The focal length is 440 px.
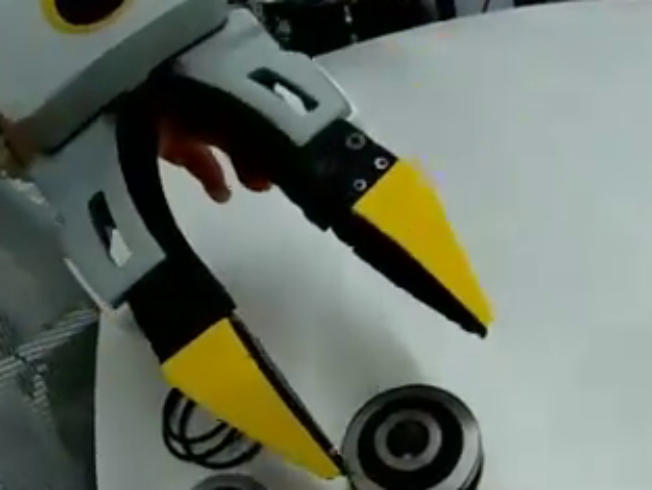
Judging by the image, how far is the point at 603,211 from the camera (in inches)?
7.43

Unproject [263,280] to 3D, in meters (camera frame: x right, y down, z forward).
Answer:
(-0.032, 0.017, 0.222)

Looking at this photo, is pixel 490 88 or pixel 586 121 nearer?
pixel 586 121

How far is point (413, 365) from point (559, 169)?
0.151m

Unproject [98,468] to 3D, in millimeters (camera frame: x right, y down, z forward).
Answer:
(-108, 95, 162)

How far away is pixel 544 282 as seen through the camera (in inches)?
6.58

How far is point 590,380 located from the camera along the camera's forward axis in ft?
0.418

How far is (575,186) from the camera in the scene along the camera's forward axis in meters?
0.210

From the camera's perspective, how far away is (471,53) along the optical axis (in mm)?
429

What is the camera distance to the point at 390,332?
6.79 inches

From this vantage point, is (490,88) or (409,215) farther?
(490,88)

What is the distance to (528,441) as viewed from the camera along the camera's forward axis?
120 millimetres

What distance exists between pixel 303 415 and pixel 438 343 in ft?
0.260

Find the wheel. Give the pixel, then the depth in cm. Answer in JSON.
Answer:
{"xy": [413, 453], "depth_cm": 11.4}

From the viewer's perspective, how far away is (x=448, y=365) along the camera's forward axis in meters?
0.152

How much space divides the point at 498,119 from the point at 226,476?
27.8 centimetres

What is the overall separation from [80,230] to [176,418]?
97 mm

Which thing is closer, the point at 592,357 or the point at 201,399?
the point at 201,399
